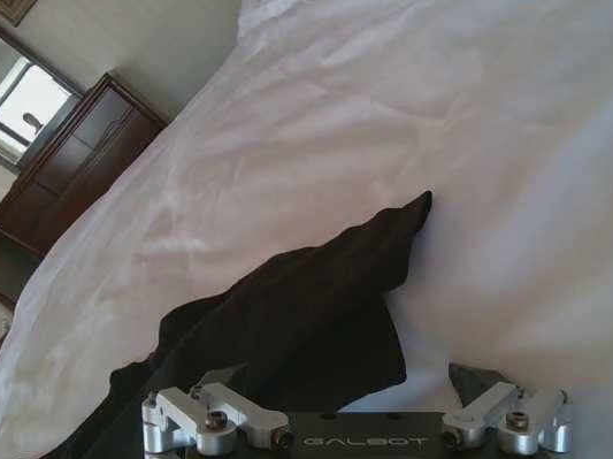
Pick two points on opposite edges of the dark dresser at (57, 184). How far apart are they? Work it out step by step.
Physical size ~ 114.1 cm
Edges: (8, 237), (136, 99)
Apparent size = sqrt((136 - 8)**2 + (237 - 99)**2) = 188 px
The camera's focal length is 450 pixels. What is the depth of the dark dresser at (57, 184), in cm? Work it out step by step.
Depth = focal length * physical size / apparent size = 450 * 114.1 / 188 = 273.1 cm
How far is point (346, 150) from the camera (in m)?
0.398
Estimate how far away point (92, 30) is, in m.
2.808
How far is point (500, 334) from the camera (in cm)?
17.9
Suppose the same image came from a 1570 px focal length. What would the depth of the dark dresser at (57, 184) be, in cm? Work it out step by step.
Depth = focal length * physical size / apparent size = 1570 * 114.1 / 188 = 952.9 cm
